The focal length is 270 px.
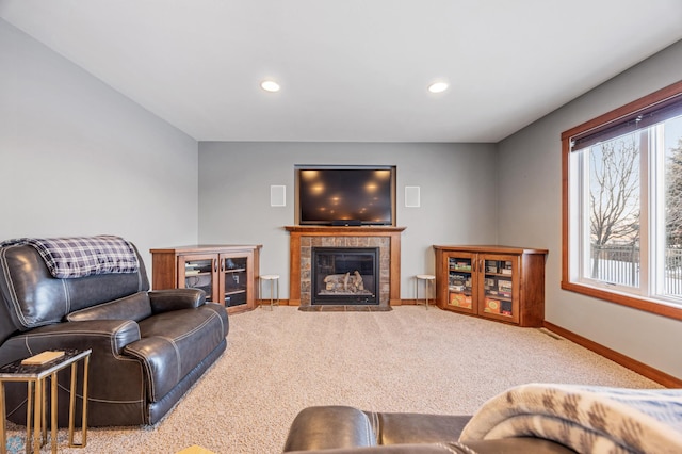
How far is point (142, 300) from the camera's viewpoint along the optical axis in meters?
2.19

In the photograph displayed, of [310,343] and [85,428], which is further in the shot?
[310,343]

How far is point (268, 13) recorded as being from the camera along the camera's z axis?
5.47 feet

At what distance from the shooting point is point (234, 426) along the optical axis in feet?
5.15

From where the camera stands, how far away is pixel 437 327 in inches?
122

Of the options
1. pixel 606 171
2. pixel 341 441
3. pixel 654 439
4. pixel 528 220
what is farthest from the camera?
pixel 528 220

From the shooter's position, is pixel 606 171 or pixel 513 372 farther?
pixel 606 171

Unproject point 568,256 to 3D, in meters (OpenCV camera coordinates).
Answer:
(2.41, 0.31, 2.84)

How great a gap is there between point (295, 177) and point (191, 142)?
158 centimetres

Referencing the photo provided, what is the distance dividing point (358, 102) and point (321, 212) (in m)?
1.75

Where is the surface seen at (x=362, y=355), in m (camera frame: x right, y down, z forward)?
(0.20, 1.16, 2.42)

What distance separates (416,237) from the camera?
4105mm

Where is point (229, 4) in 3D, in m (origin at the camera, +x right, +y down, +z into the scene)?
(-0.67, -1.33, 1.61)

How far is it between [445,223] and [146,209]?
156 inches

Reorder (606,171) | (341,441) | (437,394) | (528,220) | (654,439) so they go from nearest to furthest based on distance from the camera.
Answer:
(654,439) < (341,441) < (437,394) < (606,171) < (528,220)

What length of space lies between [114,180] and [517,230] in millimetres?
4734

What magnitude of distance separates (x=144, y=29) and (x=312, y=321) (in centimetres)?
308

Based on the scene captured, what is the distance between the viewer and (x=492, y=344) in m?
2.66

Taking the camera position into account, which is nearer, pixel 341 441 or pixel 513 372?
pixel 341 441

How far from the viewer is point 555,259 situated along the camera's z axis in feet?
9.87

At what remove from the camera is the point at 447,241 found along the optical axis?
13.5 feet

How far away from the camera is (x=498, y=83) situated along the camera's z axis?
242 cm

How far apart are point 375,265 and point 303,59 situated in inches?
111
